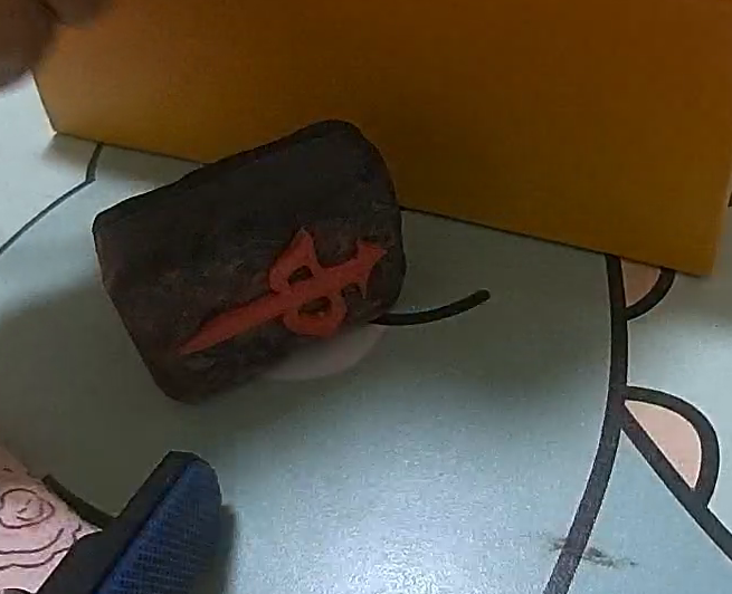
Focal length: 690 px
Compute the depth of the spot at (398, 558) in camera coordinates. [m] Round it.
0.11 m
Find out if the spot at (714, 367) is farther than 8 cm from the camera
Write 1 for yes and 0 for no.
1
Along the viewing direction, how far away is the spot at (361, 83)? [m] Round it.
0.16 m
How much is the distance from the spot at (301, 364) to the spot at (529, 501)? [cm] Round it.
6 cm
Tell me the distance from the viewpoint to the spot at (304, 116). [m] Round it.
0.18 m
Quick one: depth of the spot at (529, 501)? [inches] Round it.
5 in
